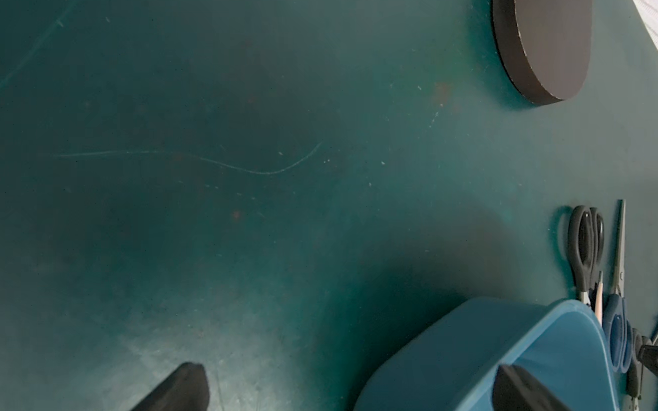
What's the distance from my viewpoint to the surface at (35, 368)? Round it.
0.12 m.

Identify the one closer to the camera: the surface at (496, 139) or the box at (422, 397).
The box at (422, 397).

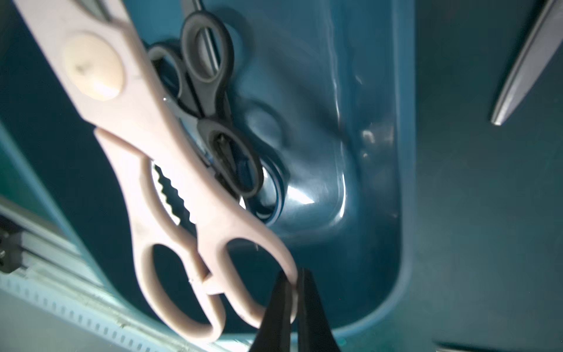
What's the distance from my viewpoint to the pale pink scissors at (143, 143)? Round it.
0.06 m.

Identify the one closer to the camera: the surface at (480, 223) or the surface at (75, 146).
The surface at (75, 146).

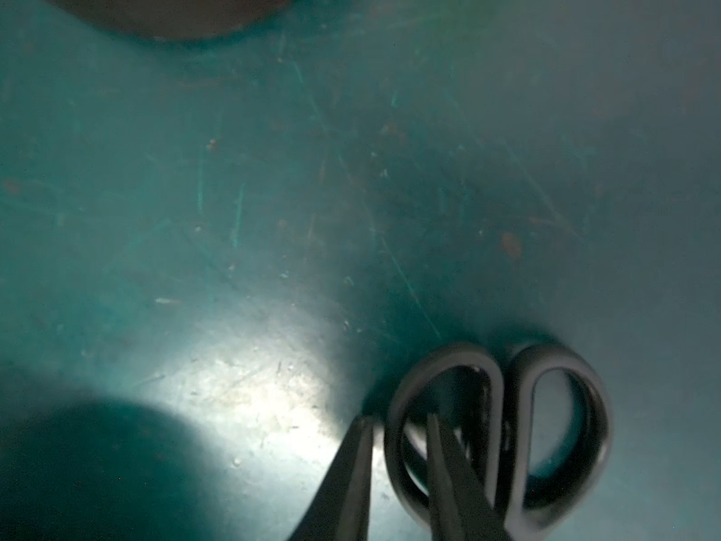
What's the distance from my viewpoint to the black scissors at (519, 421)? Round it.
0.08 m.

